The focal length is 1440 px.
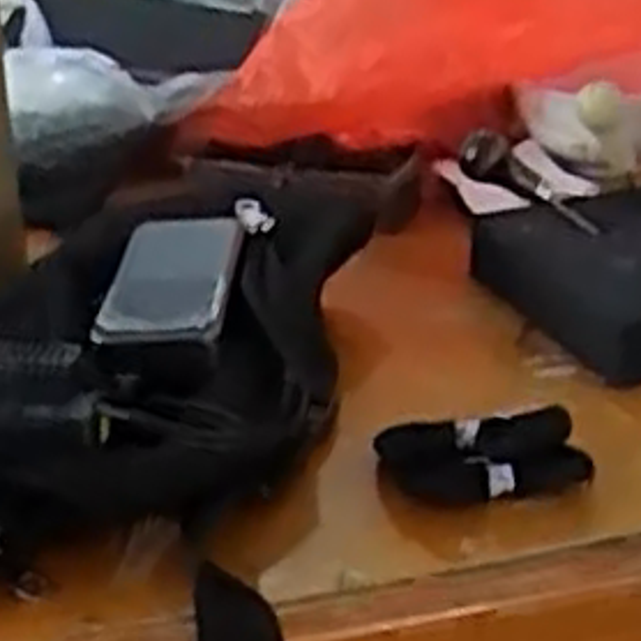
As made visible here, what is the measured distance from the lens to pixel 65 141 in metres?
0.845

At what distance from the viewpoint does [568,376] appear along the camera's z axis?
62.8cm

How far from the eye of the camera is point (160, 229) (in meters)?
0.656

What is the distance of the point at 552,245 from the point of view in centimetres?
68.9

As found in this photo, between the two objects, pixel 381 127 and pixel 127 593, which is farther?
pixel 381 127

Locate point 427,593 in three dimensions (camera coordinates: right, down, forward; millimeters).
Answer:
(38, 96, 501)

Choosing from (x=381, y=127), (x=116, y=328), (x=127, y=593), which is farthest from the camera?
(x=381, y=127)

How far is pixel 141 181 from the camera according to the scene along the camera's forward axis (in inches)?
32.63

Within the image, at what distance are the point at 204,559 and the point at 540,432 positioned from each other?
0.451 ft

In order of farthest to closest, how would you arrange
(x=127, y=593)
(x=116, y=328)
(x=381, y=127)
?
(x=381, y=127), (x=116, y=328), (x=127, y=593)

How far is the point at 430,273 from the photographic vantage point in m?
0.721

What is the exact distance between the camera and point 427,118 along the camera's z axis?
2.645 ft

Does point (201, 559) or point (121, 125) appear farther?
point (121, 125)

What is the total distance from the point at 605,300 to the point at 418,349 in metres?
0.087

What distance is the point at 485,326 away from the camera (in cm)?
68.0

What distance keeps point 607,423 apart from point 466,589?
110mm

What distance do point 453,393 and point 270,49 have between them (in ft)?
1.032

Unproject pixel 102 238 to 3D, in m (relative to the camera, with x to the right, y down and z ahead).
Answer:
(-0.100, -0.037, 0.667)

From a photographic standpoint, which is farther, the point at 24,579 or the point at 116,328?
the point at 116,328

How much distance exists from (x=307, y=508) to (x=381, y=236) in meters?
0.269

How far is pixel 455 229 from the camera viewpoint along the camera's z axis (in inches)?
30.14

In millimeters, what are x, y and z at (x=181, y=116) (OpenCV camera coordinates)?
(-82, -118, 861)

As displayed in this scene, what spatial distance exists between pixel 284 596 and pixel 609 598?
0.383 ft
